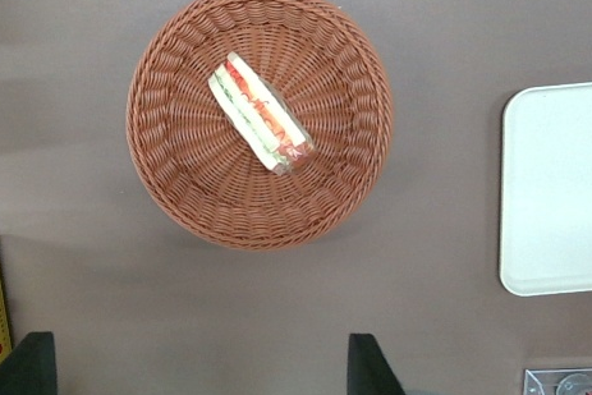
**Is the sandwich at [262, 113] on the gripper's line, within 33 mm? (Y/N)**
N

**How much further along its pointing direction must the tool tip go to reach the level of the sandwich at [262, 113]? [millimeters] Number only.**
352

